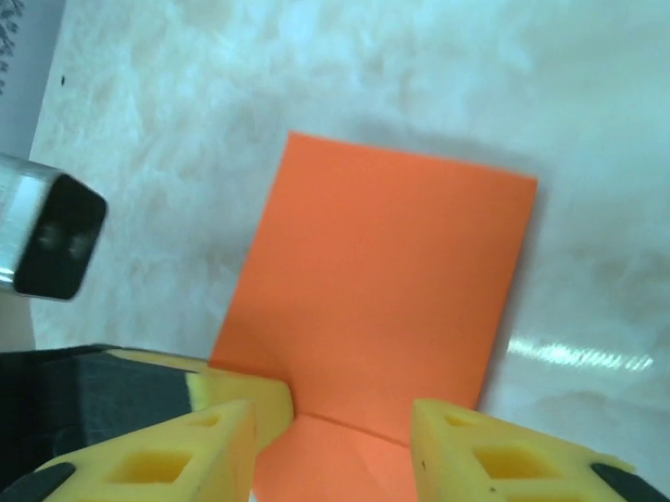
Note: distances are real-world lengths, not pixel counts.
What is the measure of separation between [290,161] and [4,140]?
1.915 feet

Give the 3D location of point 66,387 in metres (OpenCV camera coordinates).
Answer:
(-0.081, 0.042, 0.127)

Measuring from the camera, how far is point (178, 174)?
0.30 metres

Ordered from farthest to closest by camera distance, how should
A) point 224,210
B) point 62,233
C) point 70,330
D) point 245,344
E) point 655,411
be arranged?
point 70,330 → point 224,210 → point 245,344 → point 62,233 → point 655,411

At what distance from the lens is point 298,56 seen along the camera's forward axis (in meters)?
0.24

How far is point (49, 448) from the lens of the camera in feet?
0.40

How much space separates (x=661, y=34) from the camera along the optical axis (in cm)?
13.6

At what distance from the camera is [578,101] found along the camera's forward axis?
0.482 feet

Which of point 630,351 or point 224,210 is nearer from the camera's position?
point 630,351

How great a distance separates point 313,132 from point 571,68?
120 mm

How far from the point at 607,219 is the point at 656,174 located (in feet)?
0.06

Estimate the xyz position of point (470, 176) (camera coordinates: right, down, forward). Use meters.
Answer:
(0.048, -0.027, 0.153)

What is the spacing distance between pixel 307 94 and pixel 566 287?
16.1 centimetres

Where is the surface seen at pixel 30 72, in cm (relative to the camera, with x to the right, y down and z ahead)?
(-41.3, -24.3, 57.4)

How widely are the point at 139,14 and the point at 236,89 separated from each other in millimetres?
210

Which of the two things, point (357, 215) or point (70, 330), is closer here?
point (357, 215)

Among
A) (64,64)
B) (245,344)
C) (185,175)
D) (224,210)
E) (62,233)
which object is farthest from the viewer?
(64,64)

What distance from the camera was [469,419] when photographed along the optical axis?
0.257 ft

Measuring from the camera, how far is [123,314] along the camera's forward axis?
0.31 metres

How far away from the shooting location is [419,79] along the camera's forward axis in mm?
189

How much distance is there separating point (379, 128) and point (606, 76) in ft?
0.29

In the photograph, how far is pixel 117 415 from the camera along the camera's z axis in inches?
4.87

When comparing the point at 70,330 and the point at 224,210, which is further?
the point at 70,330
